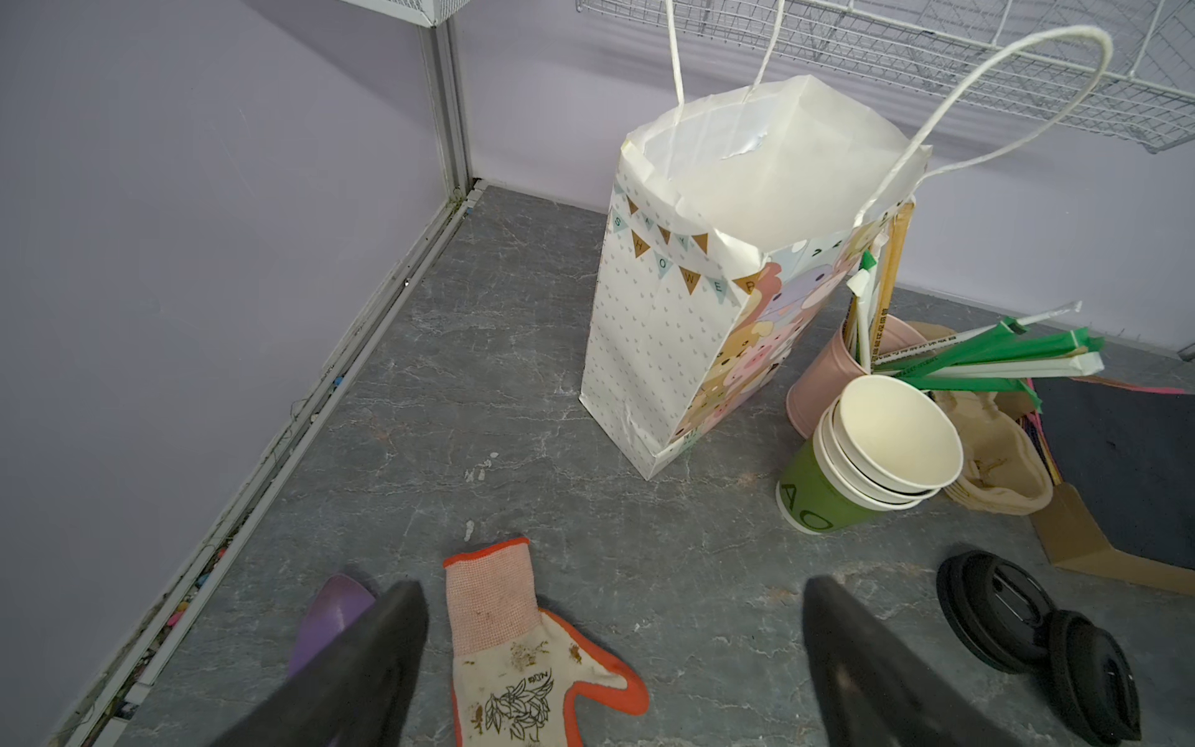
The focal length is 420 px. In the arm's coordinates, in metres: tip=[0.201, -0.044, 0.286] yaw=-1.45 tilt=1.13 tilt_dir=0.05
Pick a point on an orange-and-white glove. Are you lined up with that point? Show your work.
Orange-and-white glove: pixel (524, 662)
Going straight down, the gripper lands at: (548, 679)
Gap right in the picture ≈ -0.018 m
Gap up in the picture ≈ 0.009 m
Picture right, in the arm's axes = (cos(yaw), sin(yaw)) = (cos(-1.45), sin(-1.45)) = (0.121, -0.993)
Picture up, in the arm's axes = (-sin(yaw), cos(yaw)) = (0.993, 0.121)
Move = gap right × picture right + gap up × picture up = -0.018 × (0.121, -0.993) + 0.009 × (0.993, 0.121) = (0.007, 0.019) m
Target = tip + move = (0.201, -0.044) + (0.007, 0.019) = (0.208, -0.025) m
Distance to move = √(0.007² + 0.019²) = 0.02025 m
Lined up (within 0.02 m)? 0.02025 ≥ 0.02, so no
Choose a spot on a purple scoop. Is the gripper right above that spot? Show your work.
Purple scoop: pixel (342, 600)
Going straight down, the gripper lands at: (548, 679)
Gap right in the picture ≈ -0.158 m
Gap up in the picture ≈ 0.044 m
Picture right, in the arm's axes = (cos(yaw), sin(yaw)) = (cos(-1.45), sin(-1.45)) = (0.121, -0.993)
Picture up, in the arm's axes = (-sin(yaw), cos(yaw)) = (0.993, 0.121)
Move = gap right × picture right + gap up × picture up = -0.158 × (0.121, -0.993) + 0.044 × (0.993, 0.121) = (0.025, 0.162) m
Target = tip + move = (0.201, -0.044) + (0.025, 0.162) = (0.226, 0.118) m
Distance to move = √(0.025² + 0.162²) = 0.164 m
Lined up (within 0.02 m)? 0.164 ≥ 0.02, so no
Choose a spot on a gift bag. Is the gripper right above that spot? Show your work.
Gift bag: pixel (769, 177)
Going straight down, the gripper lands at: (548, 679)
Gap right in the picture ≈ 0.170 m
Gap up in the picture ≈ 0.357 m
Picture right, in the arm's axes = (cos(yaw), sin(yaw)) = (cos(-1.45), sin(-1.45)) = (0.121, -0.993)
Picture up, in the arm's axes = (-sin(yaw), cos(yaw)) = (0.993, 0.121)
Move = gap right × picture right + gap up × picture up = 0.170 × (0.121, -0.993) + 0.357 × (0.993, 0.121) = (0.375, -0.126) m
Target = tip + move = (0.201, -0.044) + (0.375, -0.126) = (0.576, -0.170) m
Distance to move = √(0.375² + (-0.126)²) = 0.396 m
Lined up (within 0.02 m)? 0.396 ≥ 0.02, so no
